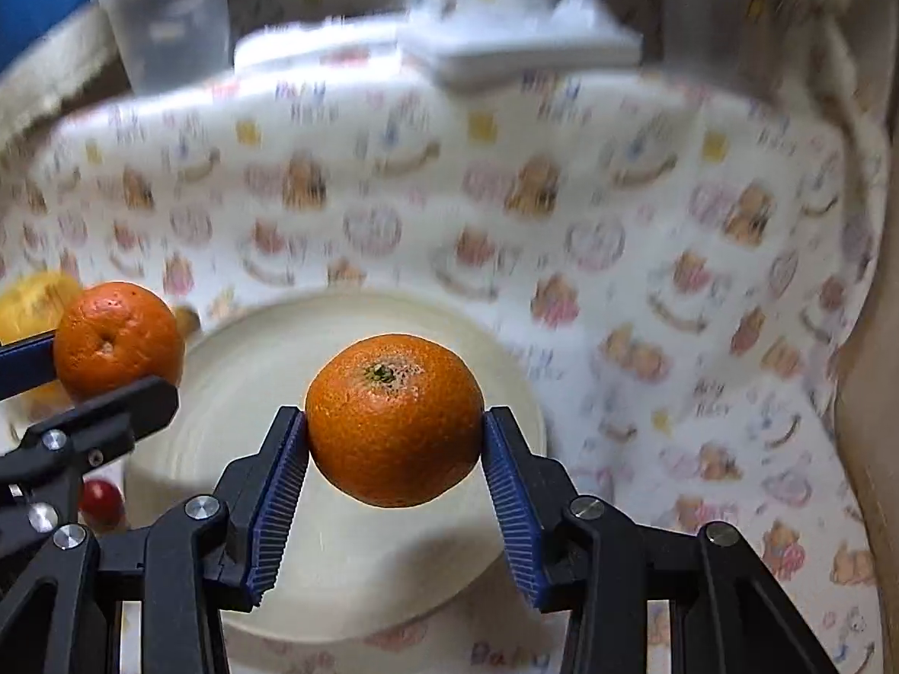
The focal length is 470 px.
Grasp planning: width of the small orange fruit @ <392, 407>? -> approximately 44 millimeters
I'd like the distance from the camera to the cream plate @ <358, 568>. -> approximately 167 millimeters
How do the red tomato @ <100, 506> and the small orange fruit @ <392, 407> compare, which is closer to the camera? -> the small orange fruit
